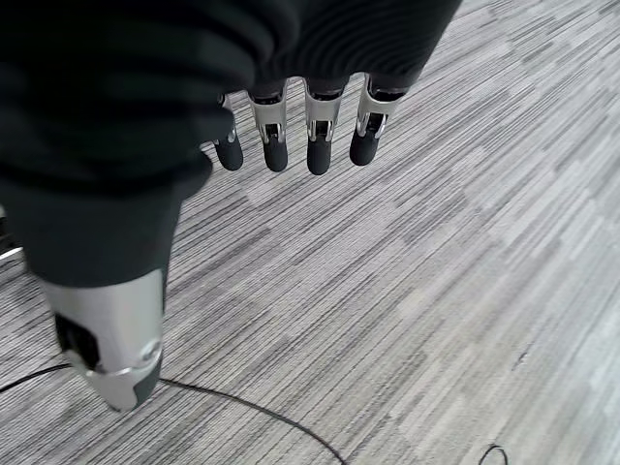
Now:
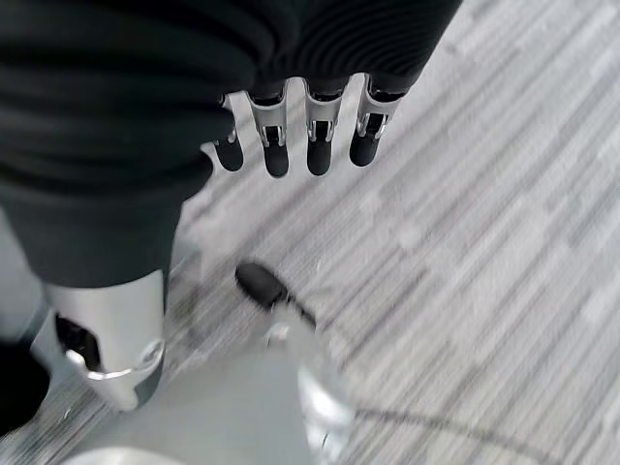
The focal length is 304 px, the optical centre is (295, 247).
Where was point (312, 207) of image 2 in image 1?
hidden
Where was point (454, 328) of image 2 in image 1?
[276, 300]
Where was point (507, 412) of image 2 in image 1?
[304, 391]
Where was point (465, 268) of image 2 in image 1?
[304, 242]
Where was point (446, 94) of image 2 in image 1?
hidden
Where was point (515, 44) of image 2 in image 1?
hidden
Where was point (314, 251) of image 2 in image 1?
hidden
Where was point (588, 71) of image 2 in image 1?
[465, 97]
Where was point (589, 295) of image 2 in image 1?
[407, 295]
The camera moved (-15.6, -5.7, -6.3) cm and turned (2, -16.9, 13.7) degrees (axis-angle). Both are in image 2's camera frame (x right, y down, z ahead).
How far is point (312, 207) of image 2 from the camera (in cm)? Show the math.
Same point in image 1: hidden, so can't triangulate
Estimated depth ≈ 61.4 cm
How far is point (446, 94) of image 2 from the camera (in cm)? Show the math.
Same point in image 1: hidden, so can't triangulate
Estimated depth ≈ 68.3 cm
